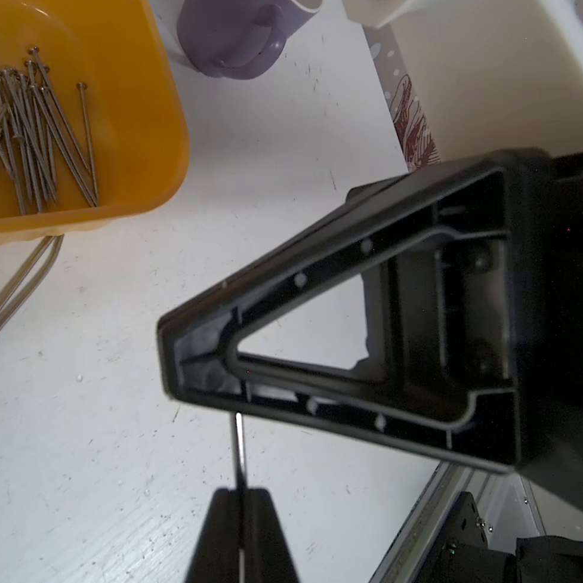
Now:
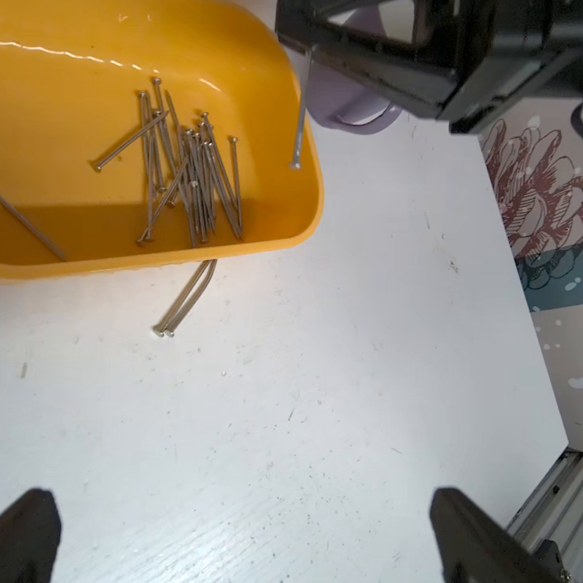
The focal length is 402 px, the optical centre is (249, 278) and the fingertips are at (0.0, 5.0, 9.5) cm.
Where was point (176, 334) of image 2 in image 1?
[1, 337]
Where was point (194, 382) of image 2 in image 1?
[35, 395]
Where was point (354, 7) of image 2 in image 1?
out of view
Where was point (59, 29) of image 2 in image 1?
out of view
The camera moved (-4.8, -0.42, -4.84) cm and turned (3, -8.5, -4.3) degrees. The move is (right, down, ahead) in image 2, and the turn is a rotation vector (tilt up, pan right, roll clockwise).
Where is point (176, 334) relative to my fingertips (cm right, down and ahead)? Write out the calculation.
Match in image 1: (1, 337)
Lens distortion: small
With the camera's turn undone = (1, 337) rotated by (-3, 8.5, 4.3) degrees = (71, 338)
Shift in x = 71 - 176 = -105 px
Pixels from centre = 71 - 249 = -178 px
Depth = (focal length * move right - pixels from centre * move ahead) / shift = (402 * (-4.8) - (-178) * (-4.84)) / (-105) = (-1929.6 - 861.52) / (-105) = -2791.12 / (-105) = 26.6 cm
Right of the camera ≈ -4.8 cm
Down from the camera ≈ 3.5 cm
From the fingertips = (right, down, depth) - fingertips = (-4.8, 3.5, 26.6) - (0.0, 5.0, 9.5) = (-4.8, -1.5, 17.1) cm
Between the fingers? no
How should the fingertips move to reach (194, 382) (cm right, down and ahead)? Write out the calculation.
Match in image 1: (35, 395)
Lens distortion: small
With the camera's turn undone = (35, 395) rotated by (-3, 8.5, 4.3) degrees = (96, 396)
Shift in x = 96 - 194 = -98 px
Pixels from centre = 96 - 249 = -153 px
Depth = (focal length * move right - pixels from centre * move ahead) / shift = (402 * (-4.8) - (-153) * (-4.84)) / (-98) = (-1929.6 - 740.52) / (-98) = -2670.12 / (-98) = 27.2 cm
Right of the camera ≈ -3.7 cm
Down from the camera ≈ 6.6 cm
From the fingertips = (right, down, depth) - fingertips = (-3.7, 6.6, 27.2) - (0.0, 5.0, 9.5) = (-3.7, 1.6, 17.7) cm
Between the fingers? no
